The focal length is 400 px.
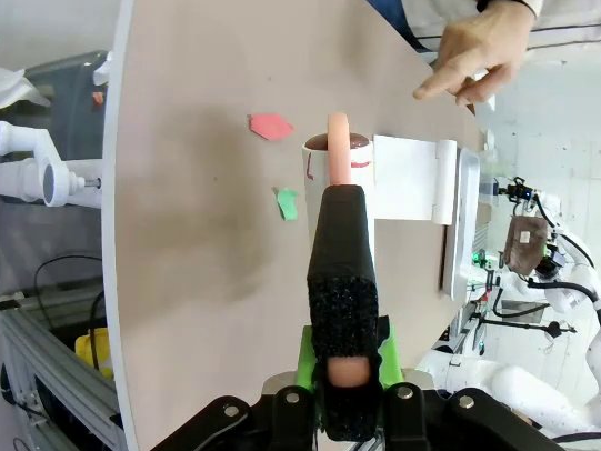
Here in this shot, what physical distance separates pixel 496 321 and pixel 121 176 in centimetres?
277.7

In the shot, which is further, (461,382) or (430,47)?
(461,382)

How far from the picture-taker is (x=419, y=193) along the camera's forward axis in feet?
1.61

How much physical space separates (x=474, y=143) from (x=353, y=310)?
1178 millimetres

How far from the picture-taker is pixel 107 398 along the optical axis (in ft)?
1.50

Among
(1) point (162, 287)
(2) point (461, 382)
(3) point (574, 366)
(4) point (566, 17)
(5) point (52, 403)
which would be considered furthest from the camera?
(3) point (574, 366)

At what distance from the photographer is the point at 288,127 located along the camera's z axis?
0.33 meters

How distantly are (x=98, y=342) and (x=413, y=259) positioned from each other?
684 millimetres

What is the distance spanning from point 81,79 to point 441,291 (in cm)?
86.8

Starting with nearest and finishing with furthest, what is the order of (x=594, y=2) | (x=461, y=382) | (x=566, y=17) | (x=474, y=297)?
(x=594, y=2)
(x=566, y=17)
(x=461, y=382)
(x=474, y=297)

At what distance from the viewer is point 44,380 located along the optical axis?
543 mm

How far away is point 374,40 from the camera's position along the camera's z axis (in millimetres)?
463

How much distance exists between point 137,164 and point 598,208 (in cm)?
405.6

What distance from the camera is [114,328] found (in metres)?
0.21

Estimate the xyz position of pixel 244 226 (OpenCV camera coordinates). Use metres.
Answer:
(-0.042, 0.000, 0.299)

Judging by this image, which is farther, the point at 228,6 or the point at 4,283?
the point at 4,283

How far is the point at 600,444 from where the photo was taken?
9.616 feet

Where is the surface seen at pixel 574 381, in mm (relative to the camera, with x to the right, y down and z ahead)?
(2626, 1527, 3041)

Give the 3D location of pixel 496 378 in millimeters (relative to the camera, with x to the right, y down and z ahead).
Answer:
(558, 444, 1009)

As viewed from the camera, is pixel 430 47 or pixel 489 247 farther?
pixel 489 247

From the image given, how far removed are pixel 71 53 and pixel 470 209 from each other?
1161mm

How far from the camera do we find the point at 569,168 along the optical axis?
10.481 feet

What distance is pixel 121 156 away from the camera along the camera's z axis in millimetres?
205
